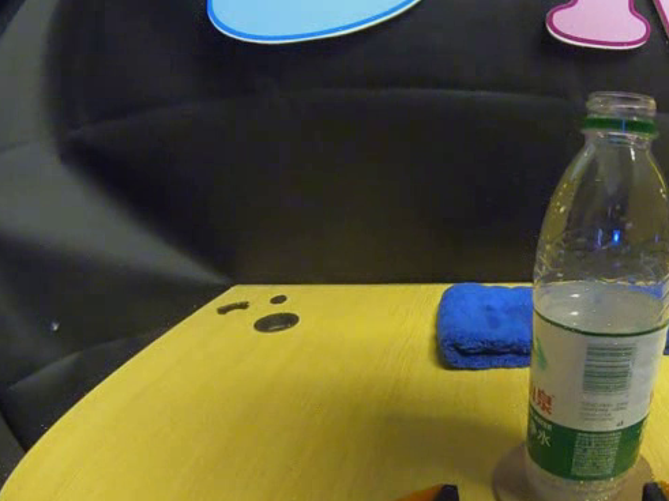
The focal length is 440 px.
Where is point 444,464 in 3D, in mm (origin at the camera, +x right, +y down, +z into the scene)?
(57, 151, 237)

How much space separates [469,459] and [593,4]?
0.481 meters

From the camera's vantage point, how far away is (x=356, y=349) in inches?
16.35

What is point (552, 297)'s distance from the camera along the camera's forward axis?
0.147m

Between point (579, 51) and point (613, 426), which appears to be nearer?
point (613, 426)

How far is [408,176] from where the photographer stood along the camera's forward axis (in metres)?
0.467

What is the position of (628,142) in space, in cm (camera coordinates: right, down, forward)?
(10.2, -4.9, 12.9)

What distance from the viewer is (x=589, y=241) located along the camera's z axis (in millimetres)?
133

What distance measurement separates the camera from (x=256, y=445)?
11.30 inches

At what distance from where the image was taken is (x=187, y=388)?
1.243ft

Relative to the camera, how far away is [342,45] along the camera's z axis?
42.4 cm

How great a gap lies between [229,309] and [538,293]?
46.9cm

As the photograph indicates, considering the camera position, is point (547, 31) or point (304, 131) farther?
point (304, 131)

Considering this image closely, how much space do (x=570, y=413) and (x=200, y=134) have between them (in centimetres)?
51.6

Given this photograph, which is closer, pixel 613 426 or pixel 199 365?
pixel 613 426

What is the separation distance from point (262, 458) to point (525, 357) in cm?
23.6

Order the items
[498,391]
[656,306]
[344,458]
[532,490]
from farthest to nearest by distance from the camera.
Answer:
[498,391]
[344,458]
[532,490]
[656,306]

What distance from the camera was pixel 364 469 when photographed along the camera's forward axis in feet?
0.813

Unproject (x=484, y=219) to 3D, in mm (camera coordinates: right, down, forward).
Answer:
(165, -40, 465)

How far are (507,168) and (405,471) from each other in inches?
13.83

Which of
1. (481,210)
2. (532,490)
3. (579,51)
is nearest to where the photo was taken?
(532,490)

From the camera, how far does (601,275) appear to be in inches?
5.14

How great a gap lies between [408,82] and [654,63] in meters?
0.263
